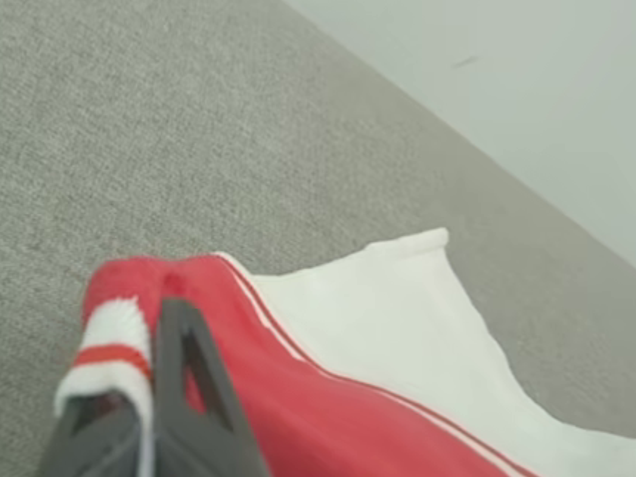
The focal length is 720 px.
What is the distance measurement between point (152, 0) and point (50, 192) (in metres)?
0.13

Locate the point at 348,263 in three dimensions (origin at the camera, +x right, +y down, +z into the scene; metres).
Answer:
(0.010, 0.008, 0.240)

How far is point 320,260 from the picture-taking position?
233 mm

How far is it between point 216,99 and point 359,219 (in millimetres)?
66

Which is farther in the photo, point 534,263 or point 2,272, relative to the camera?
point 534,263

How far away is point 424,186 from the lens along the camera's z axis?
0.33 metres

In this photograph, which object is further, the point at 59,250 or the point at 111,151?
the point at 111,151

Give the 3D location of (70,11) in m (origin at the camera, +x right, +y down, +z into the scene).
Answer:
(-0.079, -0.074, 0.227)

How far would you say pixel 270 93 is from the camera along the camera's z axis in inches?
11.34

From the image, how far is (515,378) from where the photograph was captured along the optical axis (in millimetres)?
272

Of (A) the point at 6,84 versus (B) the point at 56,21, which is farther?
(B) the point at 56,21

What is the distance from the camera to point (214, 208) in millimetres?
212

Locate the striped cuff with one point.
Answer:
[115,338]

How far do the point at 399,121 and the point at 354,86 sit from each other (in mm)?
28

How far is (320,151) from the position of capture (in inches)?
11.12

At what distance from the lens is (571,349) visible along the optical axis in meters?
0.33

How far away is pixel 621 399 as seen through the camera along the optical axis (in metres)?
0.33

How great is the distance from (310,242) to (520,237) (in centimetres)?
17.4
